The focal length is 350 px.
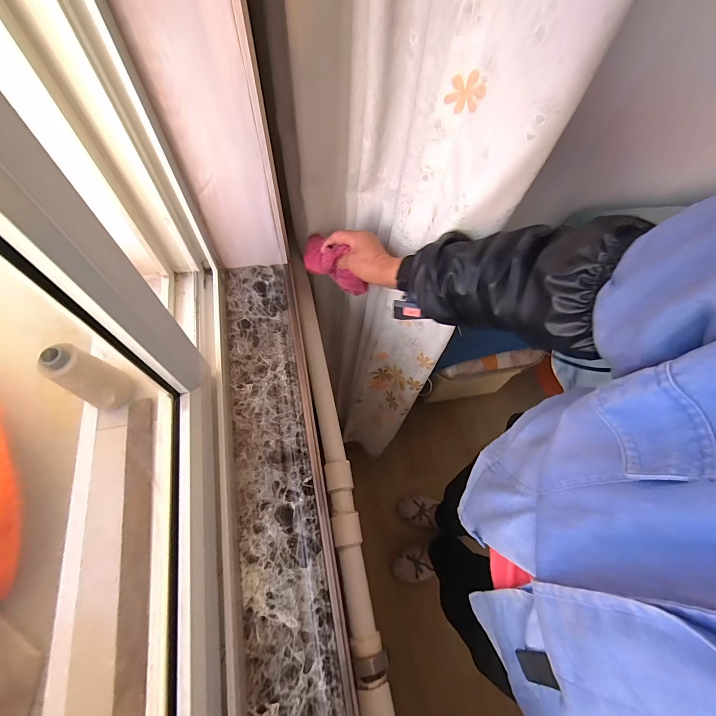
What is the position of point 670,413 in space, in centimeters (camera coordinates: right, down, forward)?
(17.9, 3.2, 20.0)

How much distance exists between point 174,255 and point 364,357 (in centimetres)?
47.2

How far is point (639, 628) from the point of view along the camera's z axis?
174 mm

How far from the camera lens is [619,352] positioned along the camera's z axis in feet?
0.798

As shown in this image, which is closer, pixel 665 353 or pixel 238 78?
pixel 665 353

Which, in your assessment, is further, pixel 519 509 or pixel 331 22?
pixel 331 22

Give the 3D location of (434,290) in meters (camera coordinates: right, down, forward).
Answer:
(0.097, -0.086, 0.444)

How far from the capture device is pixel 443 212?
19.00 inches

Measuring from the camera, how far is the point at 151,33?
0.994ft

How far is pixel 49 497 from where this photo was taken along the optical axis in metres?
0.507

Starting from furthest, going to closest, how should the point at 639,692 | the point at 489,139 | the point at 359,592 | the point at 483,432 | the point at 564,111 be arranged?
the point at 483,432 > the point at 359,592 > the point at 489,139 > the point at 564,111 > the point at 639,692

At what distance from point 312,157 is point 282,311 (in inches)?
10.03

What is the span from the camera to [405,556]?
1.101 m

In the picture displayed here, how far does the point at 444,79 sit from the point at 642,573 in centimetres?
47.0

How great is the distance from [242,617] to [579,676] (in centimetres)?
30.1

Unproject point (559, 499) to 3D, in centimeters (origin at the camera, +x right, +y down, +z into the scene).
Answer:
(14.7, 10.3, 25.6)

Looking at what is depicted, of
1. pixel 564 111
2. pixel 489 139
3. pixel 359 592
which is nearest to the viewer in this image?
pixel 564 111

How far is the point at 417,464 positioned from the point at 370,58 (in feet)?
3.726

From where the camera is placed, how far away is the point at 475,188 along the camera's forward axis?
0.423m

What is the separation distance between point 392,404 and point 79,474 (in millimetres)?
638

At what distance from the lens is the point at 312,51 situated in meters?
0.430

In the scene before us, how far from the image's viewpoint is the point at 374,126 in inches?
19.51

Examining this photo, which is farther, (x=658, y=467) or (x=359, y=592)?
(x=359, y=592)
